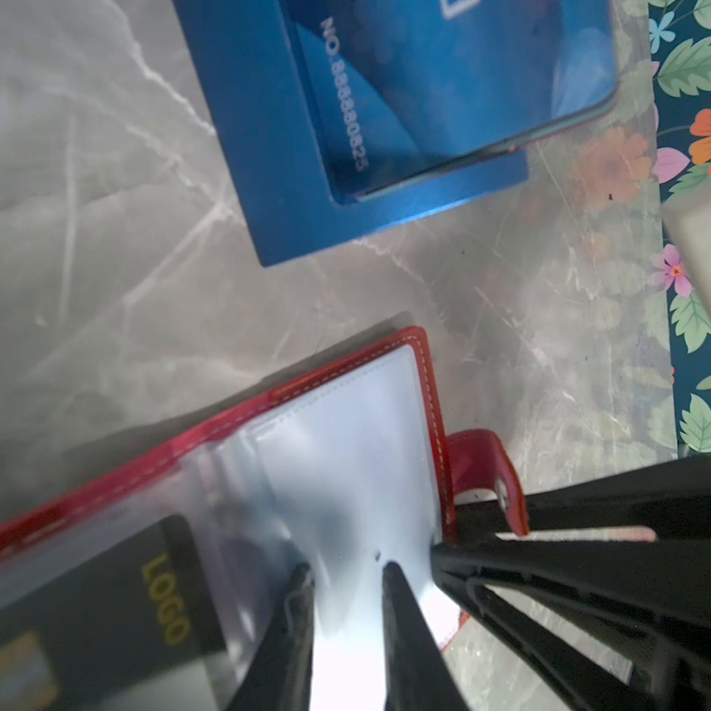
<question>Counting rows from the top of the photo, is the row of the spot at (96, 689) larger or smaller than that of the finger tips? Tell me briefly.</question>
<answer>The row number is larger for the spot at (96, 689).</answer>
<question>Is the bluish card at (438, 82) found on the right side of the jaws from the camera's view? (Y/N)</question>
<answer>Y.</answer>
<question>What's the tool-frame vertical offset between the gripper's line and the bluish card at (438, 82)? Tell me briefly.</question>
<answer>A correction of 3.8 inches up.</answer>
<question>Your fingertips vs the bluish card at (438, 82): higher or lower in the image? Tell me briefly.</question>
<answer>The fingertips are lower in the image.</answer>
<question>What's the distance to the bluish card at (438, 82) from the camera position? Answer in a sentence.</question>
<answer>Its depth is about 3.0 inches.</answer>
